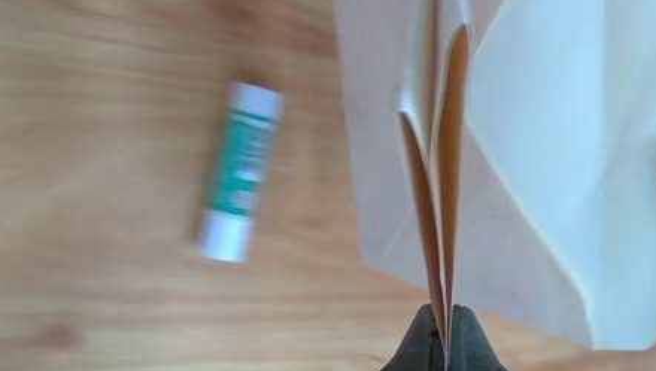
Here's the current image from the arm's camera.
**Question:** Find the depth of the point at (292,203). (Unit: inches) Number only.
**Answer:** 13.6

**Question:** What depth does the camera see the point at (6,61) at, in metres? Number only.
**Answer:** 0.278

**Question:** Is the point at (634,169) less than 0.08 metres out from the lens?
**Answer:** no

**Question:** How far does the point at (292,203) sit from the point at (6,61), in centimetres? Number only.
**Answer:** 13.6

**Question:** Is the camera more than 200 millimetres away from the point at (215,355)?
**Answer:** yes

